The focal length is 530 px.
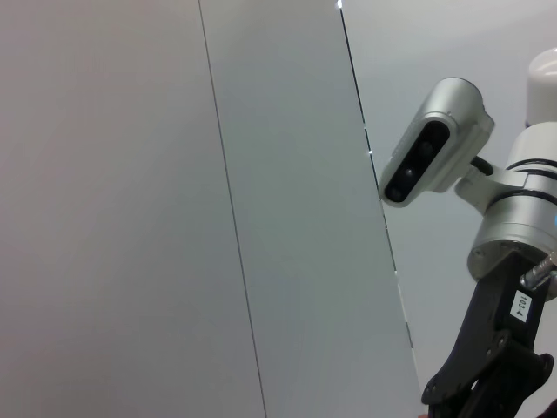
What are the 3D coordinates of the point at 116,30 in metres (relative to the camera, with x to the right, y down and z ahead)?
(-0.163, -0.189, 0.557)

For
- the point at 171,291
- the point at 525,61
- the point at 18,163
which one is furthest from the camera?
the point at 525,61

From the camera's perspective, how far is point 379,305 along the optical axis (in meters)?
0.835

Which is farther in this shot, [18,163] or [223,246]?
[223,246]

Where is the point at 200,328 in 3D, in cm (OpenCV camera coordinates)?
(-7.5, 12.2, 55.2)

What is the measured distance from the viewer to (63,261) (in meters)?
0.453

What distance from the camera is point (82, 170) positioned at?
487 mm

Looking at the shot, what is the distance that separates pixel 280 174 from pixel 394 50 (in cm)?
34.7

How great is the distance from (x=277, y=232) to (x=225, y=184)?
0.333 ft

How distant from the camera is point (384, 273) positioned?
86.8 cm

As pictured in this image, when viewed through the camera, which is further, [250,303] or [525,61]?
[525,61]

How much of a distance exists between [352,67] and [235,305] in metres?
0.524

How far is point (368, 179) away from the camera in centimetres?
89.7

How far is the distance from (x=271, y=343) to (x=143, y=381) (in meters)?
0.189

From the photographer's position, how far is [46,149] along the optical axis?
0.464m

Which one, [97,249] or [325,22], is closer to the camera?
[97,249]

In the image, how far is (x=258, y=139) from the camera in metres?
0.699

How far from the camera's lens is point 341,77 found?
0.903m

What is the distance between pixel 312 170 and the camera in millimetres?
779

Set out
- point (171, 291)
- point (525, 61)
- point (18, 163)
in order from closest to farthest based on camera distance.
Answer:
point (18, 163)
point (171, 291)
point (525, 61)

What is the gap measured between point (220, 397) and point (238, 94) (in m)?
0.371

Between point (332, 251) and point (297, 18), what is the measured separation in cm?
37.0

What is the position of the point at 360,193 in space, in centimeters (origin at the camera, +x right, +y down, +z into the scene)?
(14.4, -2.9, 86.7)
